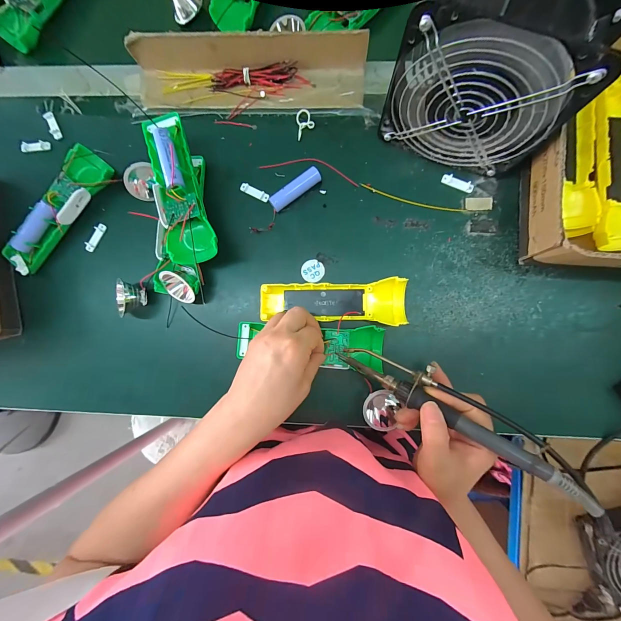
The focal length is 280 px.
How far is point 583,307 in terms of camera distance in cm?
32.2

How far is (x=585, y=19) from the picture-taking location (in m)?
0.20

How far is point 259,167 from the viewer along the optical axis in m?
0.35

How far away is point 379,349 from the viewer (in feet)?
1.07

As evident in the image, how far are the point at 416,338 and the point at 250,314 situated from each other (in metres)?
0.20

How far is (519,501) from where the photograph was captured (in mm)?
490

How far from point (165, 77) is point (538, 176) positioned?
45.3 centimetres

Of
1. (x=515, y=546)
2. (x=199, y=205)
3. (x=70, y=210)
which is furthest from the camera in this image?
(x=515, y=546)

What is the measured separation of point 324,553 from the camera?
171 mm

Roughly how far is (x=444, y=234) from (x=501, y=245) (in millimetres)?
67

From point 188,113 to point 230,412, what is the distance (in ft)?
1.21

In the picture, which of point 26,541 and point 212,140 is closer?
point 212,140

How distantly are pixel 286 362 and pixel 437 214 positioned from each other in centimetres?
25.5

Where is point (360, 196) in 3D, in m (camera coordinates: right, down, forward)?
(0.061, -0.137, 0.340)

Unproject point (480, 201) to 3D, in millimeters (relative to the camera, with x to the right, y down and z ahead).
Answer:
(199, -128, 331)

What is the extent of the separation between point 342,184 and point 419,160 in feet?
0.32

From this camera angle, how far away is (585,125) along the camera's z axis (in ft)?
0.96

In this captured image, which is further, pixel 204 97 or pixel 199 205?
pixel 204 97

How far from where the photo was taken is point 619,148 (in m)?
0.30

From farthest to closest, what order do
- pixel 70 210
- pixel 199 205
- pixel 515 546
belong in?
pixel 515 546 > pixel 70 210 > pixel 199 205

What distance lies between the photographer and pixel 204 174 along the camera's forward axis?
1.130 feet

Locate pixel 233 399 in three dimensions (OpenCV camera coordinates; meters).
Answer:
(-0.064, 0.073, 0.232)
